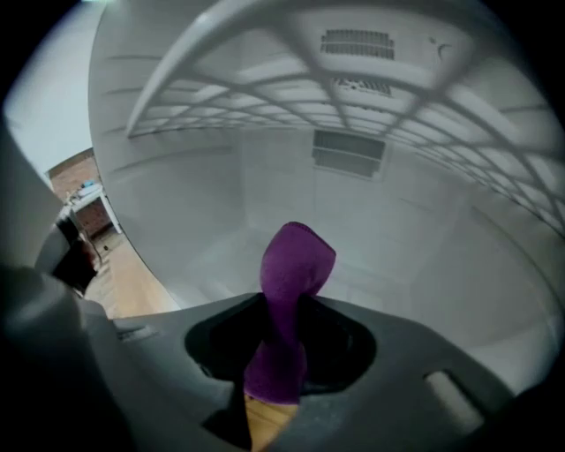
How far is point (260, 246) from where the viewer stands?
25.1cm

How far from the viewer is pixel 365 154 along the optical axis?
0.140 m

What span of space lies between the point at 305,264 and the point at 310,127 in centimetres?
17.2

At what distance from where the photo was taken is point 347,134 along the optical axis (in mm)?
138

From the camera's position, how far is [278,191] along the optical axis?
22.1cm

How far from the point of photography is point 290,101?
73mm

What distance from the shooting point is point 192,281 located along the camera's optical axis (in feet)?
0.603

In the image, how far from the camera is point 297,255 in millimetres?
110

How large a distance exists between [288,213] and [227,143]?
15.6cm

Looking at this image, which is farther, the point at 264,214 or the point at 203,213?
the point at 264,214

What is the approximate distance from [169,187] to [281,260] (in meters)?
0.167

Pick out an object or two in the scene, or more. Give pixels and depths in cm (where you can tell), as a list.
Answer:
- wire shelf (264,97)
- purple cloth (297,265): 10.6 cm
- back wall (397,229): 15.8 cm

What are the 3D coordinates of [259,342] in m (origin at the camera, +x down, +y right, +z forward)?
(0.093, -0.019, 0.085)

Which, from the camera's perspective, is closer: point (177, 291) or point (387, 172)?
point (387, 172)

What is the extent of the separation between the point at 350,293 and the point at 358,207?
131 mm

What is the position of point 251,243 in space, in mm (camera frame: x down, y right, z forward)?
(34, -64, 259)

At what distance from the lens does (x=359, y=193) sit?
0.165m

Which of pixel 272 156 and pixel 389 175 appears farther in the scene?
pixel 272 156
